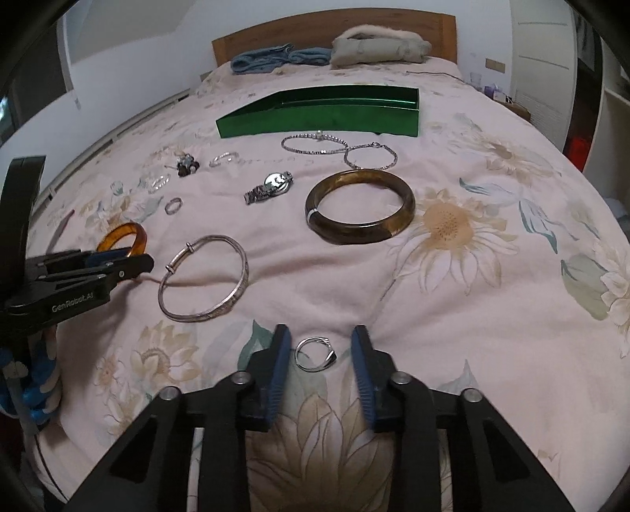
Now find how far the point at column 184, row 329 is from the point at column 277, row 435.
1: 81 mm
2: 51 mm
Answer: 1
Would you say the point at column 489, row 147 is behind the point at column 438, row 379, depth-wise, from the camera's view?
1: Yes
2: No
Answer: 1
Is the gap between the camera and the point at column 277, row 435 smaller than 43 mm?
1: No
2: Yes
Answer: 1
